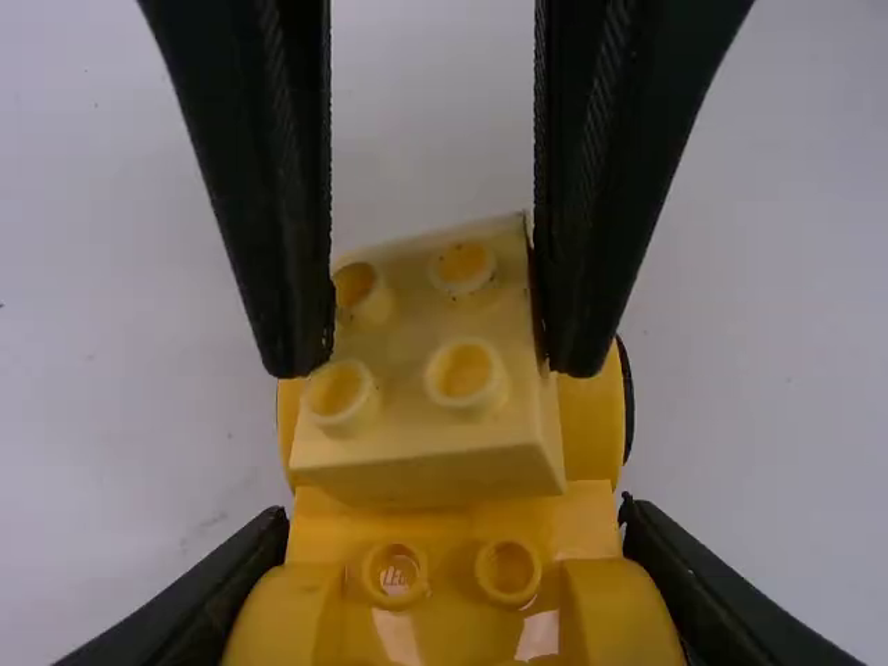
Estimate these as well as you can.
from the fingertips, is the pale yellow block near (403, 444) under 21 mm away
nope
